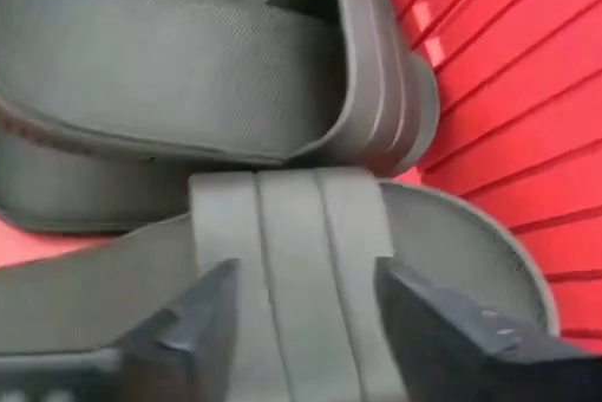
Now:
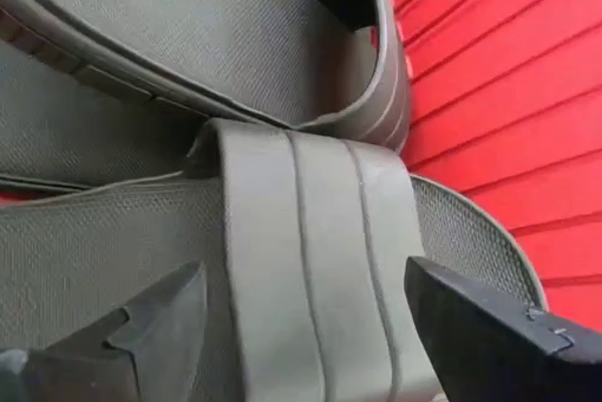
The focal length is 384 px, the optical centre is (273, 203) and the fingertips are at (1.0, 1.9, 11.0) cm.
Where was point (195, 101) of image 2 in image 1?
[185, 159]
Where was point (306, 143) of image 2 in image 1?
[271, 181]
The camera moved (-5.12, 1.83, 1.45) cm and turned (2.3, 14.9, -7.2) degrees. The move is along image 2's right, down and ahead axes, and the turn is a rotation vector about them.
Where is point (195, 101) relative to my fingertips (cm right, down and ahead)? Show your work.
Match in image 1: (185, 159)
Lens distortion: small
Without the rotation = (185, 159) rotated by (-2.3, -14.9, 7.2) degrees = (78, 153)
Parallax in x = 78 - 195 = -117 px
Pixels from centre = 78 - 273 = -195 px
Depth = (focal length * move right - pixels from centre * move ahead) / parallax = (384 * (-5.12) - (-195) * 1.45) / (-117) = (-1966.08 - (-282.75)) / (-117) = -1683.33 / (-117) = 14.4 cm
Right of the camera = (x - centre x) * depth / focal length = (195 - 273) * 14.4 / 384 = -2.9 cm
Down from the camera = (y - centre y) * depth / focal length = (101 - 203) * 14.4 / 384 = -3.8 cm
Offset = (right, down, depth) - fingertips = (-2.9, -3.8, 14.4) - (1.0, 1.9, 11.0) = (-3.9, -5.7, 3.4) cm
Is that point where the fingertips would close? no
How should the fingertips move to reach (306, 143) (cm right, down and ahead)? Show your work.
Match in image 1: (271, 181)
Lens distortion: small
Without the rotation = (271, 181) rotated by (-2.3, -14.9, 7.2) degrees = (171, 189)
Parallax in x = 171 - 306 = -135 px
Pixels from centre = 171 - 273 = -102 px
Depth = (focal length * move right - pixels from centre * move ahead) / parallax = (384 * (-5.12) - (-102) * 1.45) / (-135) = (-1966.08 - (-147.9)) / (-135) = -1818.18 / (-135) = 13.5 cm
Right of the camera = (x - centre x) * depth / focal length = (306 - 273) * 13.5 / 384 = 1.2 cm
Down from the camera = (y - centre y) * depth / focal length = (143 - 203) * 13.5 / 384 = -2.1 cm
Offset = (right, down, depth) - fingertips = (1.2, -2.1, 13.5) - (1.0, 1.9, 11.0) = (0.2, -4.0, 2.5) cm
Is that point where the fingertips would close? no
